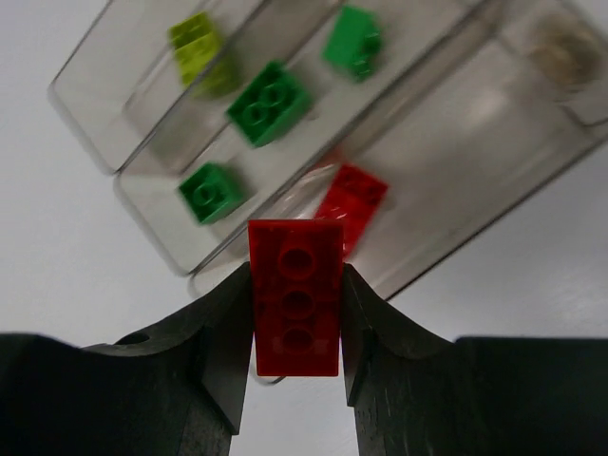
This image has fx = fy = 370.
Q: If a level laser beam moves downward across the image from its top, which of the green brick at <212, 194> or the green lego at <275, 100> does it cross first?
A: the green lego
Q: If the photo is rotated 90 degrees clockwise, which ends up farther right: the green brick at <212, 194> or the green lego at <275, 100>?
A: the green lego
